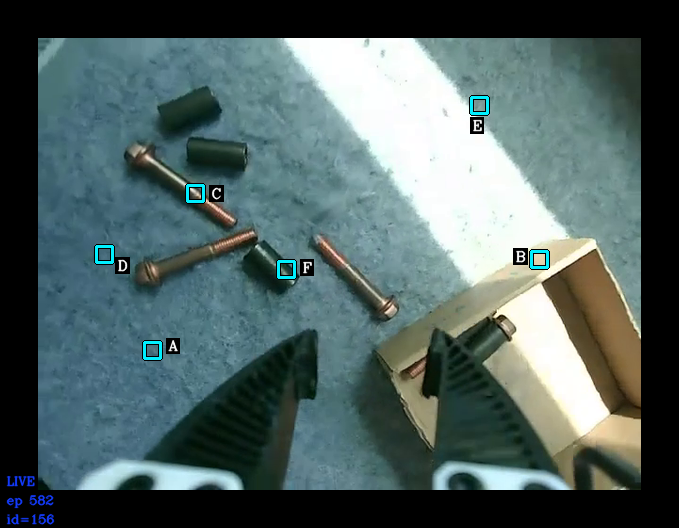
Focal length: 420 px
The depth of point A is 27 cm.
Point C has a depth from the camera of 26 cm.
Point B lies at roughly 28 cm from the camera.
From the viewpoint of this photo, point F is 27 cm away.
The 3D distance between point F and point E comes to 18 cm.
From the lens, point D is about 26 cm away.
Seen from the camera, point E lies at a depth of 30 cm.
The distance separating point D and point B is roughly 28 cm.
